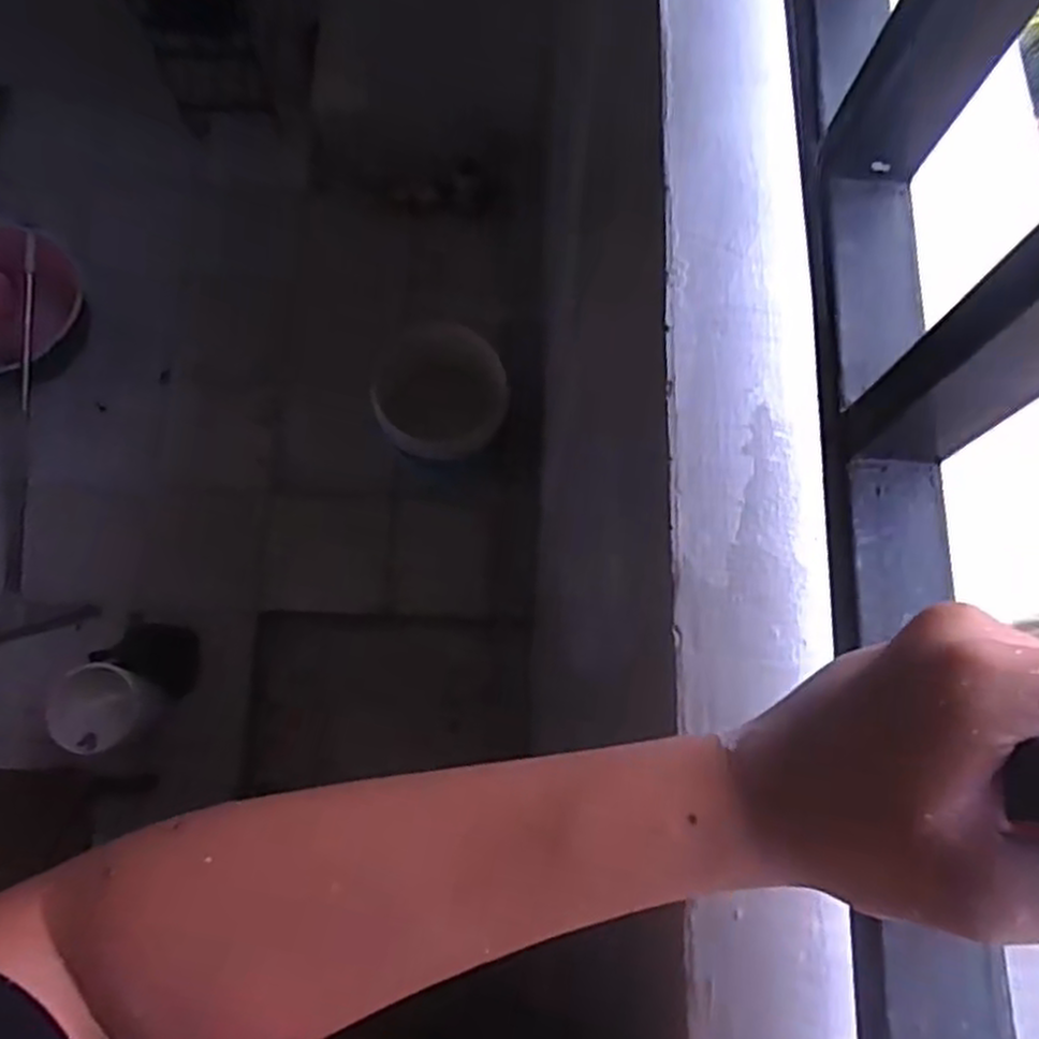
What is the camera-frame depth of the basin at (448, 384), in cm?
183.2
